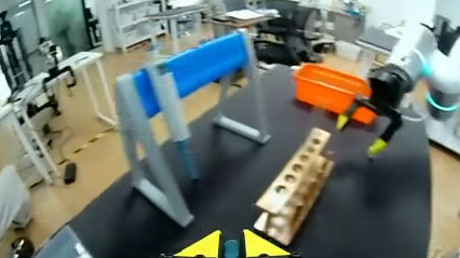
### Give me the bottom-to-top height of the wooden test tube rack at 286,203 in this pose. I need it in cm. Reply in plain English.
Its top is 8.5 cm up.

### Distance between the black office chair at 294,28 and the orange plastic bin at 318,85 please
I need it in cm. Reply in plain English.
Estimated: 153.7 cm.

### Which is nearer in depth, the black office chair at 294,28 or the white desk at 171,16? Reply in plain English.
The nearer one is the black office chair.

